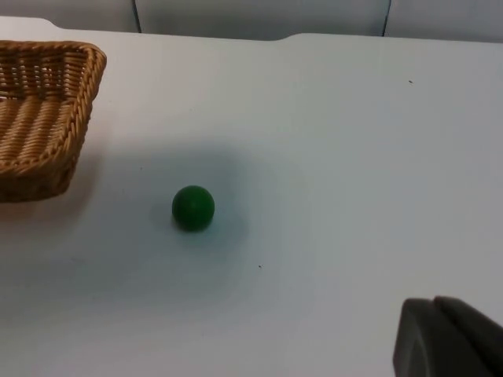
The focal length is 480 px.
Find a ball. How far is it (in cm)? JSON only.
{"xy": [192, 208], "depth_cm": 47.1}
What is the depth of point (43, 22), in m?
0.795
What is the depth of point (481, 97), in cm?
64.6
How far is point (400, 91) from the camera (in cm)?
65.6
